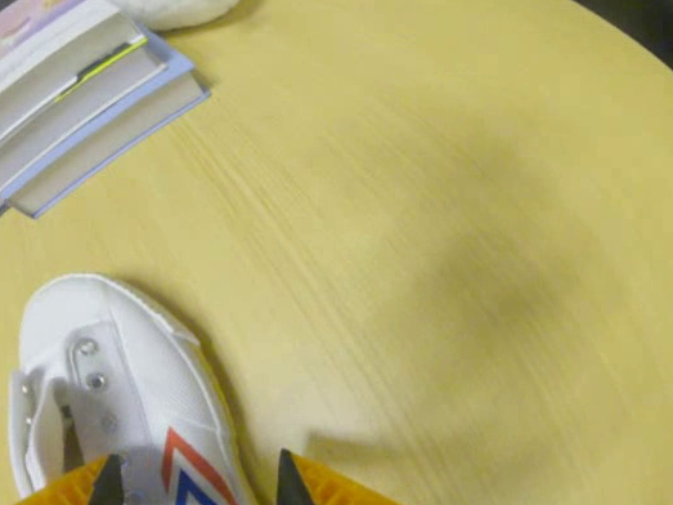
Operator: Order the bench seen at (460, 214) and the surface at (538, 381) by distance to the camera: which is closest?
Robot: The surface at (538, 381).
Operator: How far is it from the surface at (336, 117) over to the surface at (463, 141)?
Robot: 75 mm.
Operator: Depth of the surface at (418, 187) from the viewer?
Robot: 215 mm.
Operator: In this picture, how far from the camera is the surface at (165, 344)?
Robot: 155 mm.
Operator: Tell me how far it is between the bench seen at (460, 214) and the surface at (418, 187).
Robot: 26 mm.
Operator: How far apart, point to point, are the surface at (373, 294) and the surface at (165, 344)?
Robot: 96 mm.
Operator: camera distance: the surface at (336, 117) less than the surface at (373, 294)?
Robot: No.
